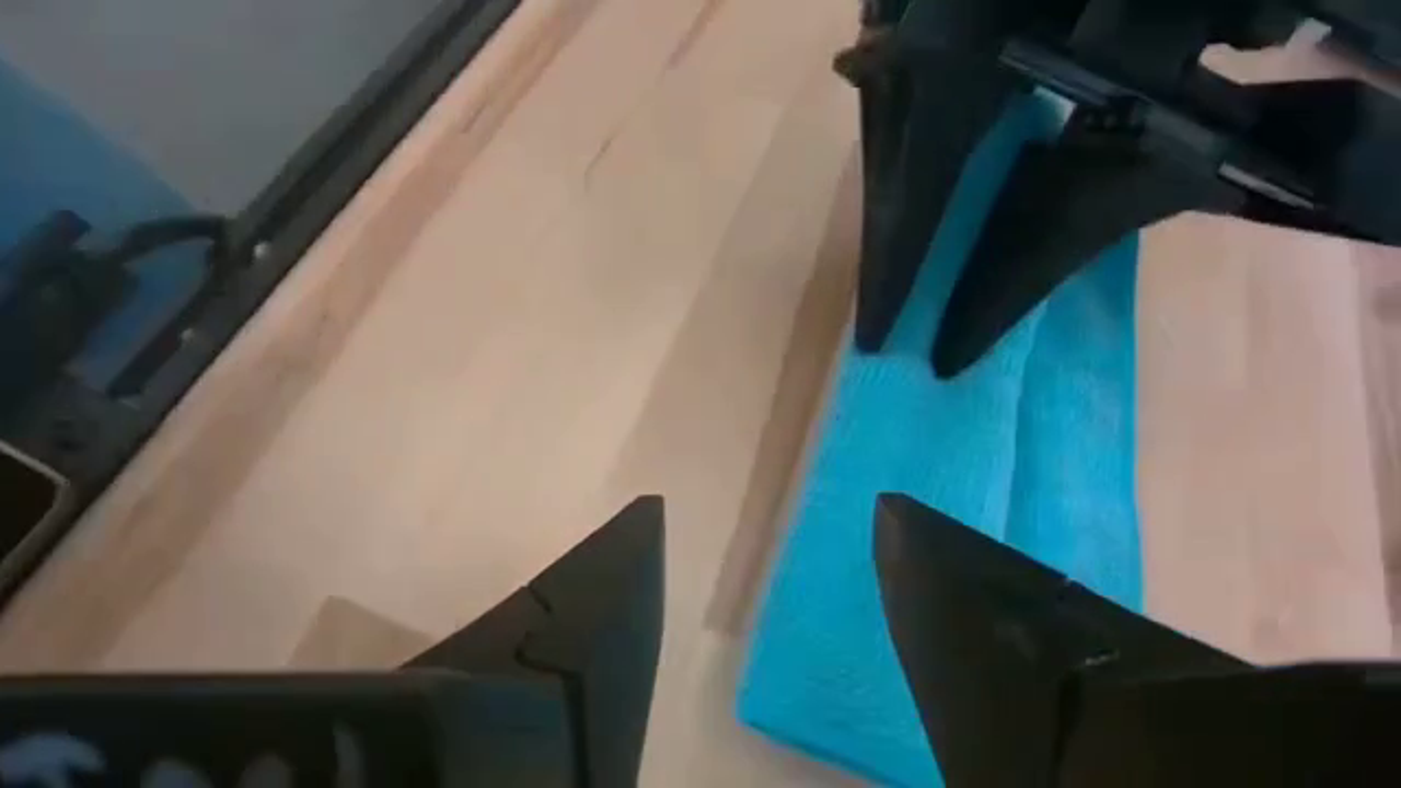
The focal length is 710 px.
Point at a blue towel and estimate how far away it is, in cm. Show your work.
Pixel: (1003, 445)
Edge pixels: (832, 399), (1132, 495)
Size in pixels = √((1132 − 832)² + (495 − 399)²) = 315 px
Actual size ≈ 8.8 cm
Depth = focal length × actual size ÷ size in pixels = 710 × 8.8 ÷ 315 = 19.8 cm
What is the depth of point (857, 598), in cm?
16.9
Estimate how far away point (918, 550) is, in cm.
8.9
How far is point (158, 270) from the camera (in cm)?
16.0
